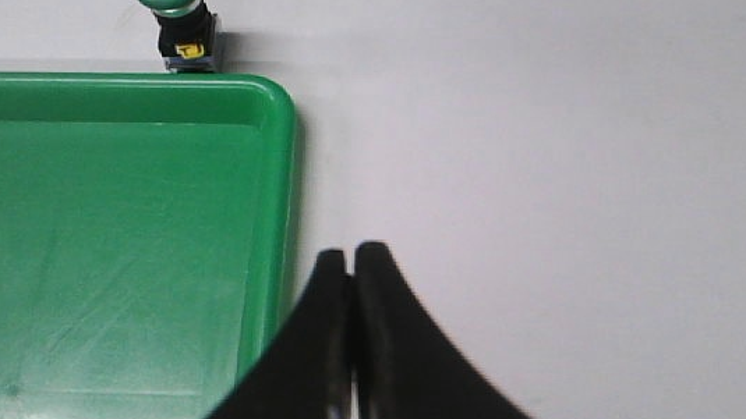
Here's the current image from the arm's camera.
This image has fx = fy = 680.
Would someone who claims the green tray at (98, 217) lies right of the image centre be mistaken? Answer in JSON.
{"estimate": "yes"}

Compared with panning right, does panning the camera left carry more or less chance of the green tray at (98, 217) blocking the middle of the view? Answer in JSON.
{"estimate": "more"}

